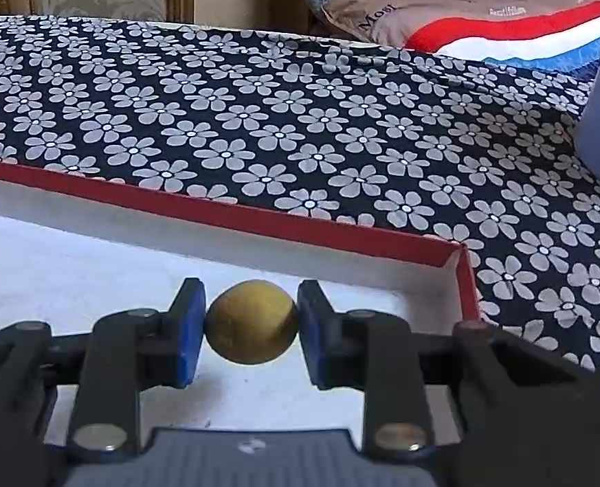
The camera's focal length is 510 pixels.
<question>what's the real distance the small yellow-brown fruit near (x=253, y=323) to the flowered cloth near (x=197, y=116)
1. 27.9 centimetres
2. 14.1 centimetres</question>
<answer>1.</answer>
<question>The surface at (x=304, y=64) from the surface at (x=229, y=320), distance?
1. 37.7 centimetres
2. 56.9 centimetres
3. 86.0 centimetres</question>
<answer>1.</answer>
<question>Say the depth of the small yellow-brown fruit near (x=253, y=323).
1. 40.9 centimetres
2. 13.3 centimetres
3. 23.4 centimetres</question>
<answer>2.</answer>
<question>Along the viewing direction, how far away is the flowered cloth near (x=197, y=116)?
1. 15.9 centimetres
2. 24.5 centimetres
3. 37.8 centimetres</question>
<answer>3.</answer>
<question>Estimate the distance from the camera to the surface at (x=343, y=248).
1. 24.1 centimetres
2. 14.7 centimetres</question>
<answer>1.</answer>
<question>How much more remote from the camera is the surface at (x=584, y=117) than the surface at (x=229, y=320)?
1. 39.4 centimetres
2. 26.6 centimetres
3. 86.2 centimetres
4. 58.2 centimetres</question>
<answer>2.</answer>
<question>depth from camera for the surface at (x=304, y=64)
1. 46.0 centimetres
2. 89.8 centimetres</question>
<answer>1.</answer>
